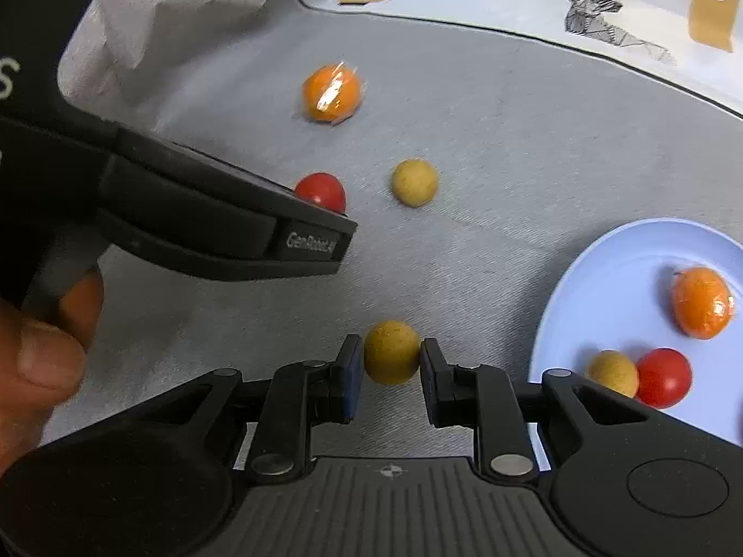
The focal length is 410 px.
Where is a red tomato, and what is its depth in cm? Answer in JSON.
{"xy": [663, 371], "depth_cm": 15.6}
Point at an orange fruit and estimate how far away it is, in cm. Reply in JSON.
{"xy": [703, 302], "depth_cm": 16.8}
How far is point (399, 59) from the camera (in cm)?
30.9
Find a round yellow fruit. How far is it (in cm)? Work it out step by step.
Position in the image: (391, 348)
Opposite edges: (392, 320), (392, 384)
Apparent size = 384 - 320 = 64 px
Actual size: about 2.3 cm
Depth = focal length * actual size / apparent size = 410 * 2.3 / 64 = 14.7 cm
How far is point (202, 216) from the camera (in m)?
0.07
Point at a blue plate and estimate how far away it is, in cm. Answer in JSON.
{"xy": [609, 299], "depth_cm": 19.9}
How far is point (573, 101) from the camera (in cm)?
27.9
